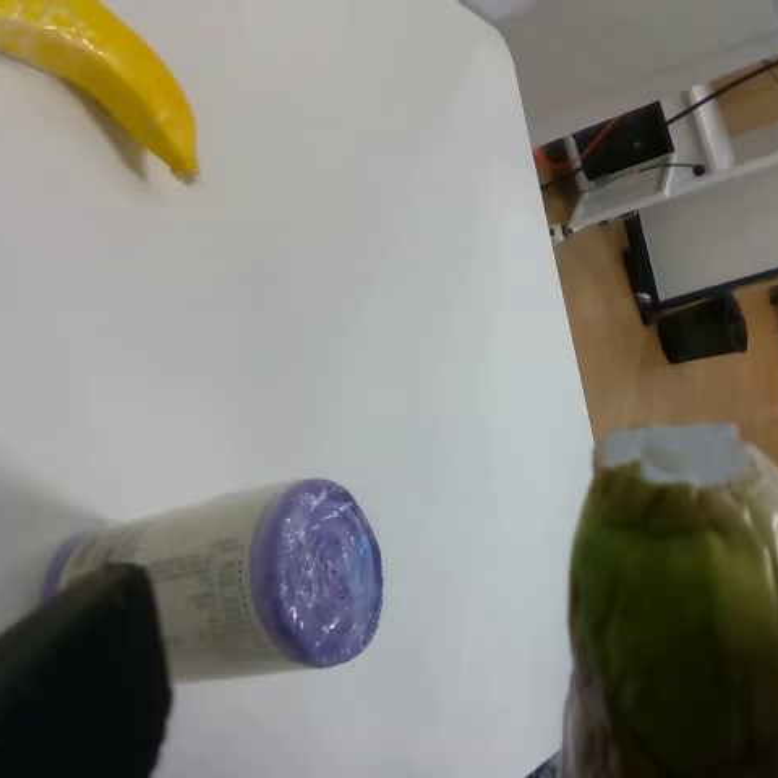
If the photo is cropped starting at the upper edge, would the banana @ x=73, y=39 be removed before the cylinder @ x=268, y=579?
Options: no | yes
yes
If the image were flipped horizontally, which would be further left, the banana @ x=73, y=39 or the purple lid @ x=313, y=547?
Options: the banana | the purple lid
the purple lid
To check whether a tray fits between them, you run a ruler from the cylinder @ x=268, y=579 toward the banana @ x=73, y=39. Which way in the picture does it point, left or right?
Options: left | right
left
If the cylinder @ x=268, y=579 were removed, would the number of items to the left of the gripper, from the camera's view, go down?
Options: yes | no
yes
